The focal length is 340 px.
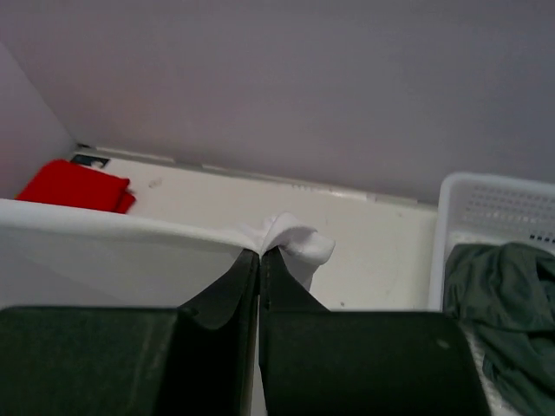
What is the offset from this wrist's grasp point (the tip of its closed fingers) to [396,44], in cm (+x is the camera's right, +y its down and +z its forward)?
(16.6, -24.3, 30.2)

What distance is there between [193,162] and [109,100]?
215 mm

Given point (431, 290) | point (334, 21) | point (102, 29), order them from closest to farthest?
point (431, 290)
point (334, 21)
point (102, 29)

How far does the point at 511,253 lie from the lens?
47.1 centimetres

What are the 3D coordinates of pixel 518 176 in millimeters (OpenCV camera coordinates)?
(387, -59, 541)

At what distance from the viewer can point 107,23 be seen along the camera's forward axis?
571 mm

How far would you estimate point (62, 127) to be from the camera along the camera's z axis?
0.84m

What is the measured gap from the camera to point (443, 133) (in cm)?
52.7

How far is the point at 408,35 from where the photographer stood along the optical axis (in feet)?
1.44

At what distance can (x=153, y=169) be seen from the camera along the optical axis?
2.511 ft

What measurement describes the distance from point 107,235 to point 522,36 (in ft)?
1.63

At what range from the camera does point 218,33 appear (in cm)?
52.2

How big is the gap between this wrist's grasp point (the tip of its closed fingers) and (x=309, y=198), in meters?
0.52

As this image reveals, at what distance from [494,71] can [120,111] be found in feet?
2.25

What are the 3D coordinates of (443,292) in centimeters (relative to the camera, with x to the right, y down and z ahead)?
(22.9, 10.9, 46.5)

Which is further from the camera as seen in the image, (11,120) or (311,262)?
(11,120)

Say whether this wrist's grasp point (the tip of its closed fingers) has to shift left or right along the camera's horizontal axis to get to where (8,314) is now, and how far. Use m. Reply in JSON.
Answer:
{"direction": "left", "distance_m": 0.021}

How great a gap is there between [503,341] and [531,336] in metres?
0.03

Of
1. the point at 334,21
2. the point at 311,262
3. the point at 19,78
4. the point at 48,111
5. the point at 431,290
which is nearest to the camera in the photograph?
the point at 311,262

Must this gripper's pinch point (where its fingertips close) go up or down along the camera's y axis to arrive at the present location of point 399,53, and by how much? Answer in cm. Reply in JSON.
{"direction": "up", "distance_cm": 23.5}

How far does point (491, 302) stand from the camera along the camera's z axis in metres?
0.44

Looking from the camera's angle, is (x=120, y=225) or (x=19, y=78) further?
(x=19, y=78)

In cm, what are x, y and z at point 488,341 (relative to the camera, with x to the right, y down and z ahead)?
(26.7, 16.3, 42.6)

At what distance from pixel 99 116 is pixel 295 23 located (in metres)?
0.52

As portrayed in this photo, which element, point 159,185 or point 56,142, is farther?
point 56,142

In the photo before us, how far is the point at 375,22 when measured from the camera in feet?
1.44

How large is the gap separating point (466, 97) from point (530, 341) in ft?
1.07
